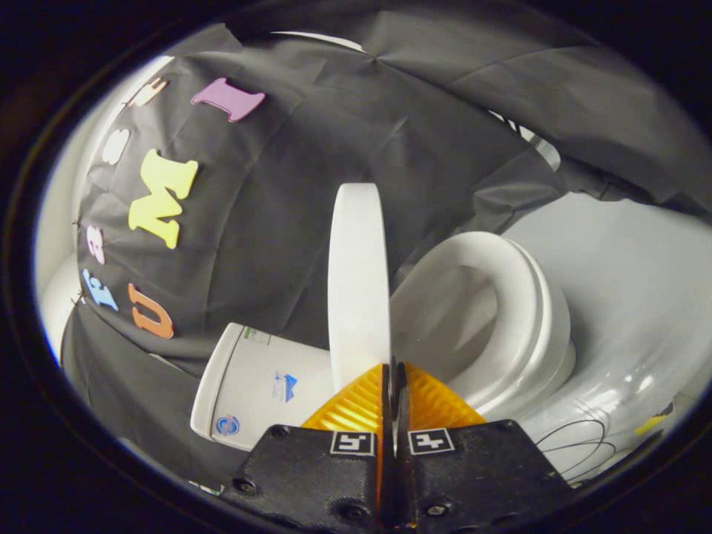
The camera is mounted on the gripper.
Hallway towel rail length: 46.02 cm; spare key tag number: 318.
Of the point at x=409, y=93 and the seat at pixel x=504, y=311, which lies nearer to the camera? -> The seat at pixel x=504, y=311.
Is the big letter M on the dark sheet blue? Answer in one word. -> No
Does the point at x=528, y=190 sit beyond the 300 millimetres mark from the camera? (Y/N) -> Y.
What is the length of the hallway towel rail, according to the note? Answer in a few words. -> 46.02 cm
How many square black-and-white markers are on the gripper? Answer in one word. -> Two
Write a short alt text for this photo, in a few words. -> Gripper beside a white toilet
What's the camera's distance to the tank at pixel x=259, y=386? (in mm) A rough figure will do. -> Roughly 417 millimetres.
